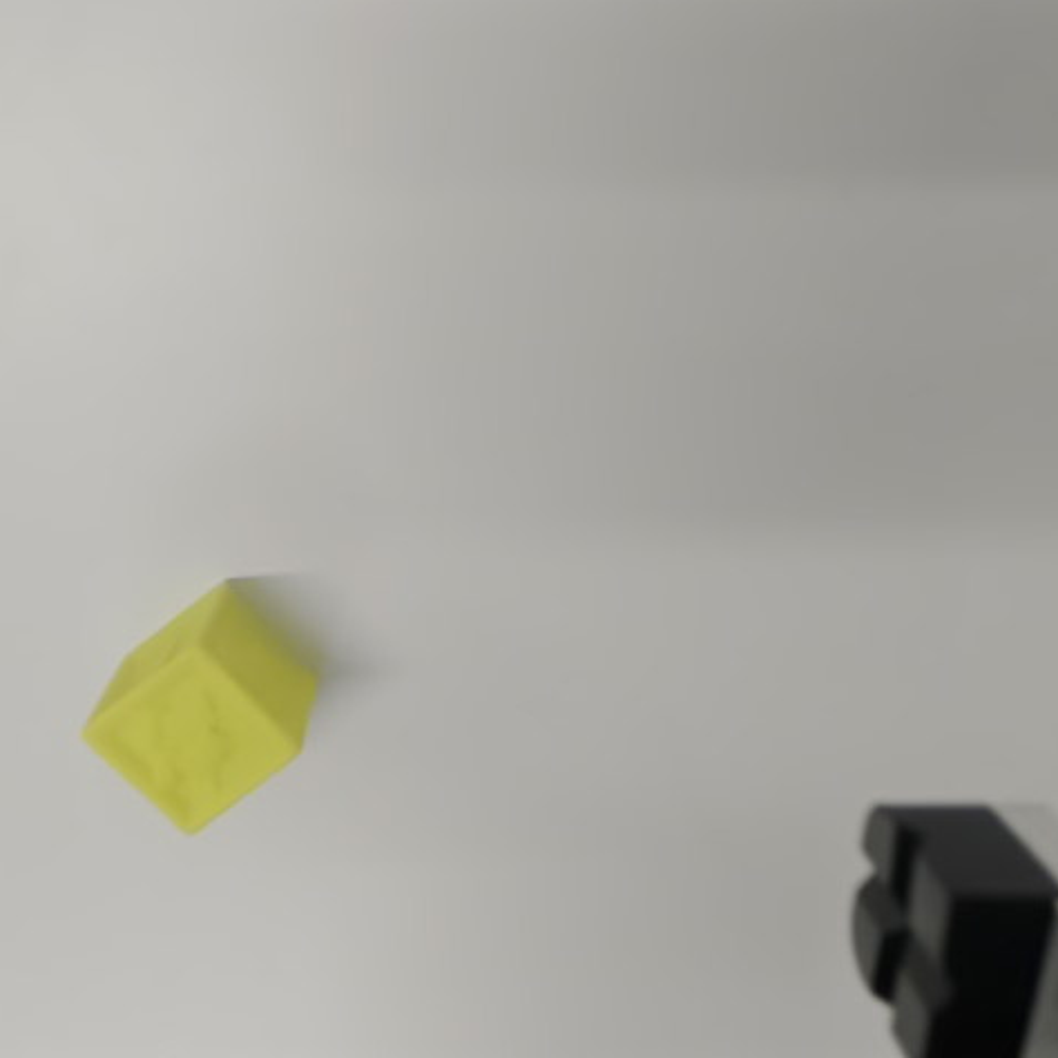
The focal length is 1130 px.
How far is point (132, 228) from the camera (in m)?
0.375
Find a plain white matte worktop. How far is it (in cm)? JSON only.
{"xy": [632, 322], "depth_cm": 38.4}
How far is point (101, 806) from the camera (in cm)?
46.0
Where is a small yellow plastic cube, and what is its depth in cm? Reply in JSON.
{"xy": [206, 708], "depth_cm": 38.3}
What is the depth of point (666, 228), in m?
0.373
